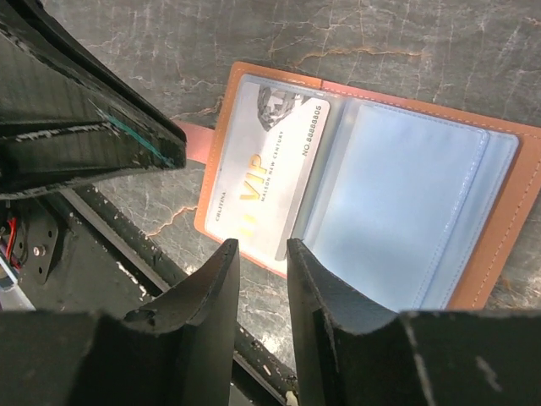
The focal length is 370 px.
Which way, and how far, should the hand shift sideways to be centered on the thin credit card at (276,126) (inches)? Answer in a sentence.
I'd say 0.3 inches right.
